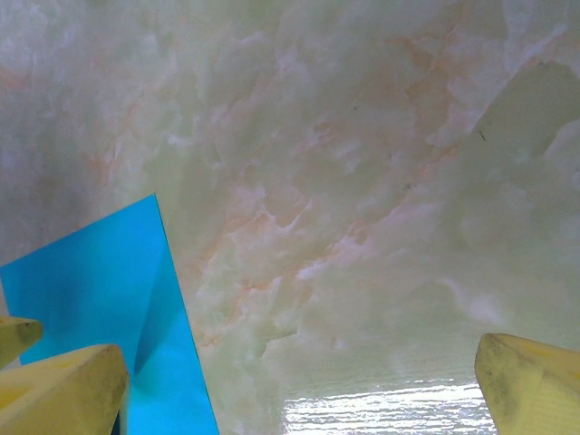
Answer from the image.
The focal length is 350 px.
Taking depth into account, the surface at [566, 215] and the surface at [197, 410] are 21.1 cm apart.
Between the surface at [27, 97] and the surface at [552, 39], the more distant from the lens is the surface at [27, 97].
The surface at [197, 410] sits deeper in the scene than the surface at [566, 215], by 8.3 cm.
